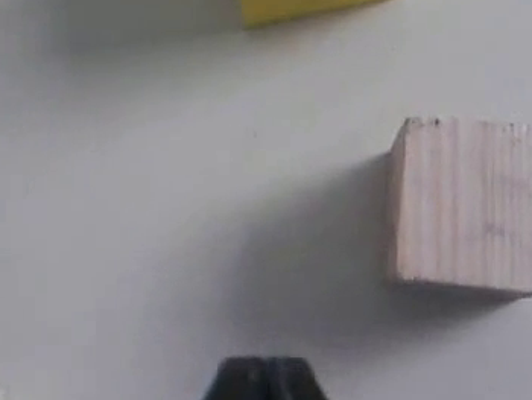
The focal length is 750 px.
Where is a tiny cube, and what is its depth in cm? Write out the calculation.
Location: (481, 218)
Opposite edges: (475, 287), (485, 122)
Size in pixels = √((485 - 475)² + (287 - 122)²) = 165 px
Actual size ≈ 4.9 cm
Distance = focal length · actual size / size in pixels = 750 · 4.9 / 165 = 22.3 cm
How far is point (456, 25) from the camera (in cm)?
27.6
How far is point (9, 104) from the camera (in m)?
0.28
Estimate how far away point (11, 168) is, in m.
0.28
